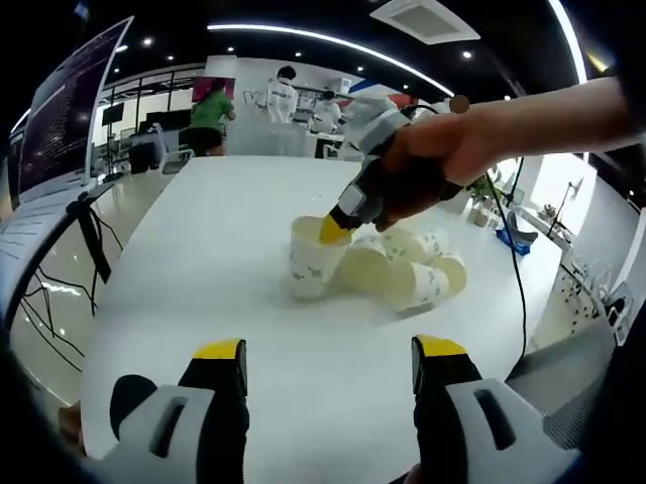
distance camera the spot at 420,199
Measure in centimeters.
20.1
Next: the spot at 283,239 or the spot at 280,166, which is closer to the camera?
spot at 283,239
What's the distance from my viewpoint to the spot at 279,309? Measure in centimeters.
26.4
Report the depth value at the spot at 347,98. Measure in centimeters.
445.5
What's the depth to the spot at 393,212? Measure in centimeters.
22.2
what depth is the spot at 470,160 at
Measure in centimeters.
14.8
Using depth, how far is the spot at 393,212 from the spot at 420,199? Measure in centimeters.
3.4
